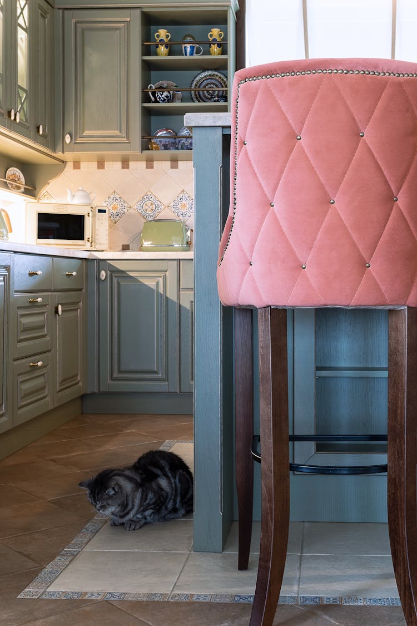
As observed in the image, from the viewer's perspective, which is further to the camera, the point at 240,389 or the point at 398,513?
the point at 240,389

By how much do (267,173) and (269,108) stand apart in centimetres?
12

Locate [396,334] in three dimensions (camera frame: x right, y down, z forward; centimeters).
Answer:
(37, 4, 129)

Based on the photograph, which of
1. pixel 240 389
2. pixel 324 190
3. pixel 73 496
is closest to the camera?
pixel 324 190

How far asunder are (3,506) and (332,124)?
160 cm

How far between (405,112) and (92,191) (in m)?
3.39

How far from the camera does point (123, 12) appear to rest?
13.1ft

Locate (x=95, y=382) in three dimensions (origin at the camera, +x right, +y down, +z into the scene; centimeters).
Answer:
(-65, 40, 377)

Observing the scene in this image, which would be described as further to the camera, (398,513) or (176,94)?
(176,94)

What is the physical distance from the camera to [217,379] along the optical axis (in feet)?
5.62

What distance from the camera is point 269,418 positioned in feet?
4.15

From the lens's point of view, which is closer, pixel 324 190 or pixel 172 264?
pixel 324 190

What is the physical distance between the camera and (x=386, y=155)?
1.19m

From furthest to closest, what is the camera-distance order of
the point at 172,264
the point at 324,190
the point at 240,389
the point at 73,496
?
the point at 172,264
the point at 73,496
the point at 240,389
the point at 324,190

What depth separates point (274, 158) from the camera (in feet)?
4.00

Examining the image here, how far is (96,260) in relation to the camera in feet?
12.3

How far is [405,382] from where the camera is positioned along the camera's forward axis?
1.26m

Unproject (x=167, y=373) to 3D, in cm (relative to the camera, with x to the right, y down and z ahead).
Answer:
(-24, 35, 375)

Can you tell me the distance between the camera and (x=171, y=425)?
3.47 m

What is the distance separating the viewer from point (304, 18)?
399cm

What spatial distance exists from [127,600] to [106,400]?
246cm

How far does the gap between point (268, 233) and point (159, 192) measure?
319cm

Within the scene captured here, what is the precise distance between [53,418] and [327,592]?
2200 mm
